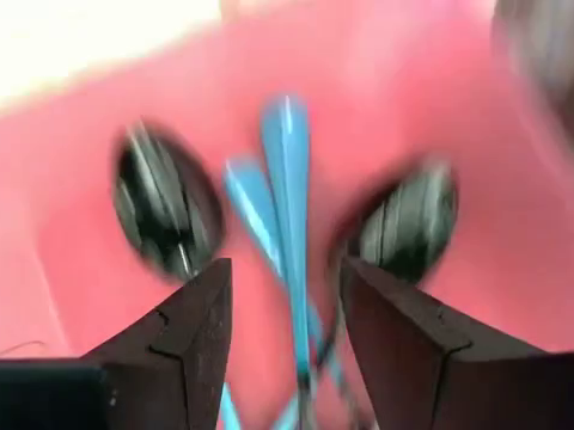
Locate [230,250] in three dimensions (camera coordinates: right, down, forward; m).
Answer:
(-0.025, 0.015, 0.168)

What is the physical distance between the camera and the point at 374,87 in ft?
0.570

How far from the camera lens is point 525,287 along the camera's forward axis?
0.159 m

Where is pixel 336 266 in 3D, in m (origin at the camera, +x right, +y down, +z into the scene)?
(0.020, 0.021, 0.164)

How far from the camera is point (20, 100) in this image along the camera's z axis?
17.3 centimetres

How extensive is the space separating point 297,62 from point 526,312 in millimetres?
140

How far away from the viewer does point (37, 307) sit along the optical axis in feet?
0.539

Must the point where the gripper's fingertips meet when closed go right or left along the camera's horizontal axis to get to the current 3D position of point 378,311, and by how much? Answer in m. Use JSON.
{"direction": "right", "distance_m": 0.019}

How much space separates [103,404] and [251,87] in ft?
0.525

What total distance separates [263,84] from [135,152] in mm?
66

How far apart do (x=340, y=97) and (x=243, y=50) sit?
50mm

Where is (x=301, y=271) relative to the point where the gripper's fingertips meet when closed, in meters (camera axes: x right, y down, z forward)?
(0.004, 0.005, 0.047)

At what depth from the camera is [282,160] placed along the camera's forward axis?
158 mm

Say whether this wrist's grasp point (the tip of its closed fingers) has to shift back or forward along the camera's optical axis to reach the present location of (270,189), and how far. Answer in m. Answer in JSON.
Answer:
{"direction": "forward", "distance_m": 0.054}

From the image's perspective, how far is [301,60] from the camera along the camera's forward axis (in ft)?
0.577

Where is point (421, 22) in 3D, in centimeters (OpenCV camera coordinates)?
(6.0, -8.6, 17.7)

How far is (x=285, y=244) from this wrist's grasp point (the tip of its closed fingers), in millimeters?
48

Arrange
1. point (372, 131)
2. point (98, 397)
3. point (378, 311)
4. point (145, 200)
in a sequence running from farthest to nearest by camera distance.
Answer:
point (372, 131), point (145, 200), point (378, 311), point (98, 397)

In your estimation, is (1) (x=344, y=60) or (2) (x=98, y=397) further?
(1) (x=344, y=60)

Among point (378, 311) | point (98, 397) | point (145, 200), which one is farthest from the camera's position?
point (145, 200)

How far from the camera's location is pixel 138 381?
4.2cm

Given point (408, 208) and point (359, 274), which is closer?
point (359, 274)

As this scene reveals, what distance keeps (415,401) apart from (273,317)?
3.67 inches

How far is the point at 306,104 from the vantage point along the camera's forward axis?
0.566 ft

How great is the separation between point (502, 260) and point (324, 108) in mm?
96

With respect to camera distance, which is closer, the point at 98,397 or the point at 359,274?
the point at 98,397

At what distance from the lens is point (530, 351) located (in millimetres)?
64
